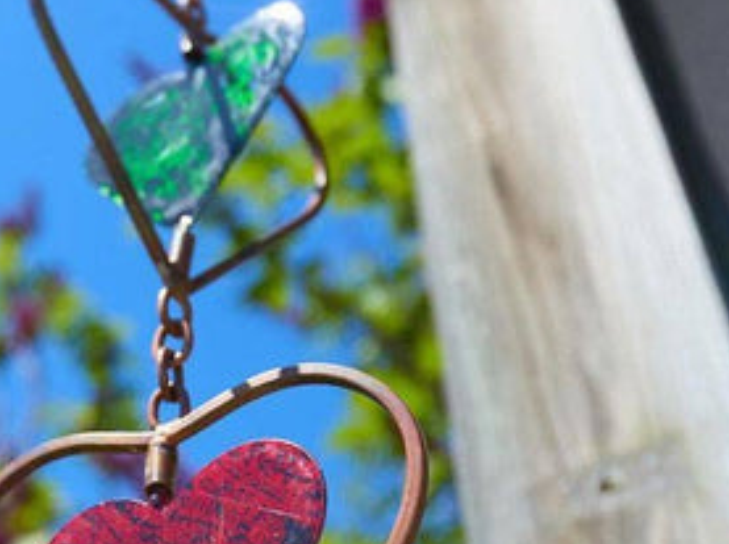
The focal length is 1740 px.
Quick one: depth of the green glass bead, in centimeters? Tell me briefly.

Roughly 46.3 cm.

